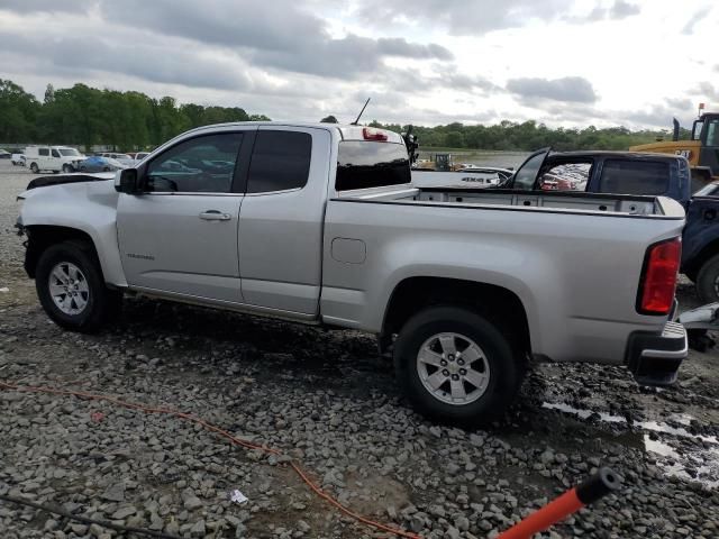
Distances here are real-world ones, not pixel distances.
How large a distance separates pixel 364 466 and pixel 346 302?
3.66 ft

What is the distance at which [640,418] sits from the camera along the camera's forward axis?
4.16 meters

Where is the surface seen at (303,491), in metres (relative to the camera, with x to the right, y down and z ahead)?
(-0.30, 1.18, 3.11)

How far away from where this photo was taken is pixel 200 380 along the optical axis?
4457 mm

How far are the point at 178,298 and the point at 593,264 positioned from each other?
3.21 meters

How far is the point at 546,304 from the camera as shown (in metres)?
3.38

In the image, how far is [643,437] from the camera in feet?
12.7

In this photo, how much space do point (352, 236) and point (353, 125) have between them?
3.90 feet

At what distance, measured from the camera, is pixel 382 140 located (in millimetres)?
4914

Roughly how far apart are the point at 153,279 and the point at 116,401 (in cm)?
118

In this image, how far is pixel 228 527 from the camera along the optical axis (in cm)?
280

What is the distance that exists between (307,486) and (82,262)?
3.13m

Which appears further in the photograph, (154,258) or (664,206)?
(154,258)

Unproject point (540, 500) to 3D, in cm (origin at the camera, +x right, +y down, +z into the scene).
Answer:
(97, 123, 312)

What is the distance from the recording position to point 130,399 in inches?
160

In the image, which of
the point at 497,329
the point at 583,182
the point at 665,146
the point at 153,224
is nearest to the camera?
the point at 497,329

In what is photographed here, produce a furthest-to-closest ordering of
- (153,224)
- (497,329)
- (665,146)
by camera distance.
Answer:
(665,146)
(153,224)
(497,329)

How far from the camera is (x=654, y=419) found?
13.6 feet

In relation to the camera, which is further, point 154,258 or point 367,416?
point 154,258

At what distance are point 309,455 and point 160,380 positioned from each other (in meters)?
1.59

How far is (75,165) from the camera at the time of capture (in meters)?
36.4

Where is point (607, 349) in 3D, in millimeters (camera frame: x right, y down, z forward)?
(1419, 460, 3342)
